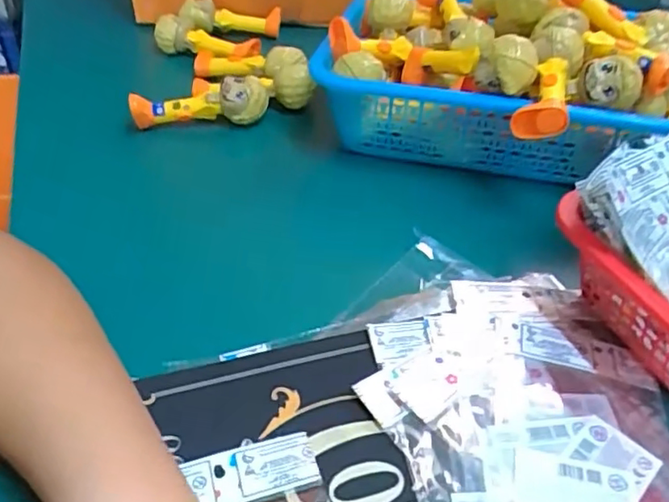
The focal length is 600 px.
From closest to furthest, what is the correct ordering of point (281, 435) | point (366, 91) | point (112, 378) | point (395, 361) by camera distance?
1. point (112, 378)
2. point (281, 435)
3. point (395, 361)
4. point (366, 91)

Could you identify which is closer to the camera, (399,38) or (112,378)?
(112,378)

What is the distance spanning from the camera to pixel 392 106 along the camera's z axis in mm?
510

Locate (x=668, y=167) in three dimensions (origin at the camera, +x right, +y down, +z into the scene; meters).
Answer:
(0.215, -0.054, 0.386)

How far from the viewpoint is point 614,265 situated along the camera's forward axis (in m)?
0.34

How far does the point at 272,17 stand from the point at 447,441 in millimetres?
617

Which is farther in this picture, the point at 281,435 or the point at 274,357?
the point at 274,357

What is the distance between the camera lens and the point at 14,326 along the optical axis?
0.29 metres

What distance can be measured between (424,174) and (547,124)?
5.57 inches

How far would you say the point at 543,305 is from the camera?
406 millimetres

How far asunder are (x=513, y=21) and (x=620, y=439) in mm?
384

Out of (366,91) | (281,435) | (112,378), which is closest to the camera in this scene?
(112,378)

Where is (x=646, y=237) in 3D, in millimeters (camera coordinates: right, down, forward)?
(190, -8, 365)

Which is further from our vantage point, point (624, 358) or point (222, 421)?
point (624, 358)

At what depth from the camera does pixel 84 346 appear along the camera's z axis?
29.5cm

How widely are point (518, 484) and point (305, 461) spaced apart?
109 mm

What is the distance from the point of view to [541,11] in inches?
20.64

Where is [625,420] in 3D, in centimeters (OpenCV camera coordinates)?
(17.3, 10.1, 35.7)

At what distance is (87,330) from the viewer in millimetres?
307

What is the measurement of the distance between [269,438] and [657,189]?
282 mm

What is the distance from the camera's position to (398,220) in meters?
0.61

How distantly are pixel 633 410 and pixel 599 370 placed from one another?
31 mm

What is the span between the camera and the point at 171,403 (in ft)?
1.11
